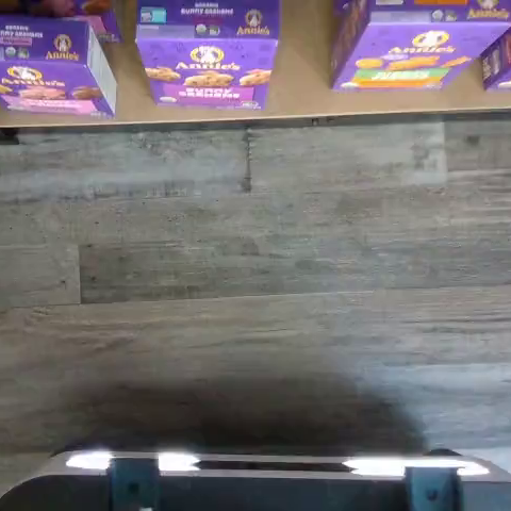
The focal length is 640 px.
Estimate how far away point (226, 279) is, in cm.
87.1
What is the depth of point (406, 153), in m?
0.877
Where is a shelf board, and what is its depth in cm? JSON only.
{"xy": [301, 95], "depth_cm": 81.9}
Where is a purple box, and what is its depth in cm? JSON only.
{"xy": [209, 52], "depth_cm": 64.7}
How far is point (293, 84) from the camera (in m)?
0.821
